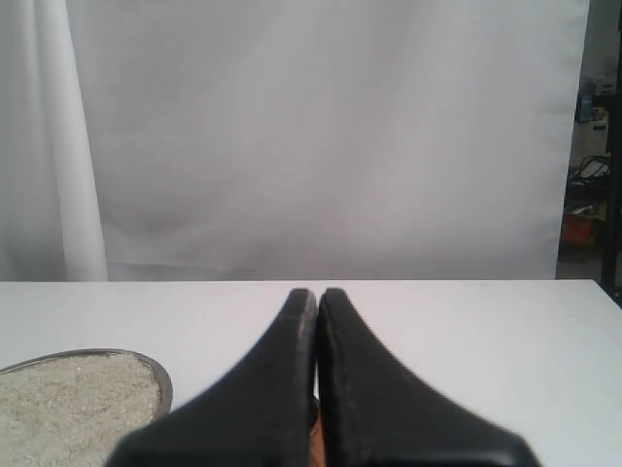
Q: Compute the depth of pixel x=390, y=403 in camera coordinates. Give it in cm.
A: 6.6 cm.
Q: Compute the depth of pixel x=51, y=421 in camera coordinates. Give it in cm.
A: 41.7 cm.
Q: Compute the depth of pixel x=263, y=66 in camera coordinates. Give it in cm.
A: 76.2 cm.
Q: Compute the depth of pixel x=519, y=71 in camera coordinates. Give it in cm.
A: 69.2 cm.
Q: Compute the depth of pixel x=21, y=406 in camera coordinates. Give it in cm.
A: 43.8 cm.
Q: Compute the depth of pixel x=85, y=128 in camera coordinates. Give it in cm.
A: 81.4 cm.
